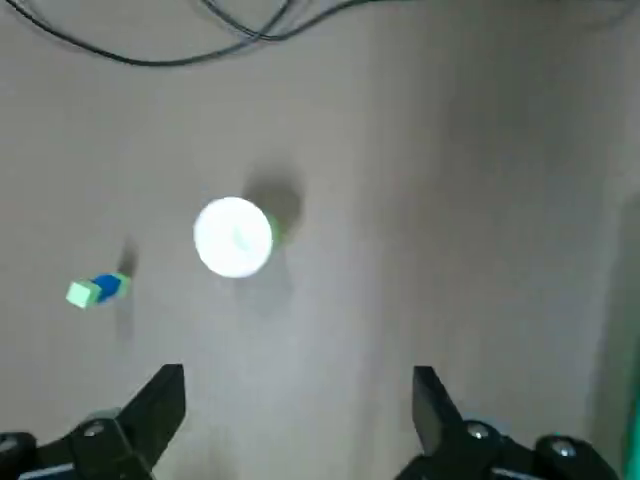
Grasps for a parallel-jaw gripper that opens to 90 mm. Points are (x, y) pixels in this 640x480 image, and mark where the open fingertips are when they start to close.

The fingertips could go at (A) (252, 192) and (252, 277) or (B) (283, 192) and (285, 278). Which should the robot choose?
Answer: A

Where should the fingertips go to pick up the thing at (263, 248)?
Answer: [[234, 191], [249, 279]]

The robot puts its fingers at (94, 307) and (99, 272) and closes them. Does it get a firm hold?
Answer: Yes

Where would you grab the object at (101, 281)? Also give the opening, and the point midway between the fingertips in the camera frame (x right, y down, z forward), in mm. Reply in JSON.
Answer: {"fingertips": [[89, 268], [103, 311]], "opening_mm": 50, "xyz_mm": [-247, 49, 423]}

